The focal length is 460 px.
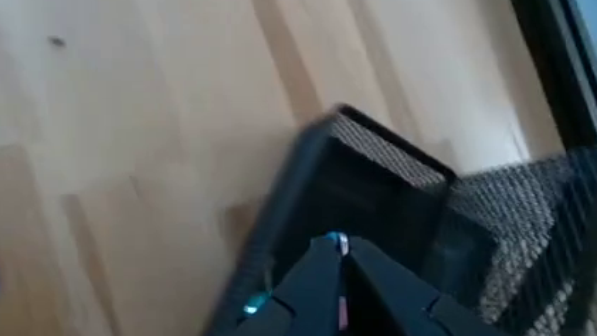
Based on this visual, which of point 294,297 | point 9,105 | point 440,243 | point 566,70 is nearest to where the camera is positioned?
point 294,297

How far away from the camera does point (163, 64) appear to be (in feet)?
0.58

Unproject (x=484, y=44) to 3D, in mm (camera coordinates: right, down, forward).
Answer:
(95, -63, 236)

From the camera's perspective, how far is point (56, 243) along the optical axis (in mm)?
155

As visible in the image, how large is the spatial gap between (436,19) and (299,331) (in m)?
0.20

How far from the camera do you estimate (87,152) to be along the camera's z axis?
0.533 feet

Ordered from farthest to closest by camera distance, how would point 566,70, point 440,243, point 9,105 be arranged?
point 566,70
point 440,243
point 9,105

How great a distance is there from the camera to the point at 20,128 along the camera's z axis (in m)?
0.16

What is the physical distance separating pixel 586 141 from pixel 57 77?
24.3 cm

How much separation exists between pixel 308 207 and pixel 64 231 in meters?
0.09

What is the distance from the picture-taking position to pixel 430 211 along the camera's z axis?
0.19 meters

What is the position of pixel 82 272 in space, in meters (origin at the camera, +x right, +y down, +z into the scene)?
(-0.073, 0.036, 0.157)

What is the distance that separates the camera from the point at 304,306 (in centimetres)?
7.0

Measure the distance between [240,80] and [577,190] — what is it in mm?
124

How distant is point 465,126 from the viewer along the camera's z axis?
0.23m

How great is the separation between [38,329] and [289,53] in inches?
5.44

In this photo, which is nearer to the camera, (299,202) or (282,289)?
(282,289)

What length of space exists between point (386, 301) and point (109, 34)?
5.75 inches

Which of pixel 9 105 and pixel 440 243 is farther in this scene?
pixel 440 243

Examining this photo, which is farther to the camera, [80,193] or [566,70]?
[566,70]

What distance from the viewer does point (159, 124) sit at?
0.17 metres

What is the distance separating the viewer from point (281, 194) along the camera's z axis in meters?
0.17

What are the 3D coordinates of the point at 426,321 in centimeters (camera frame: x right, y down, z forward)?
(1.9, 2.2, 6.6)
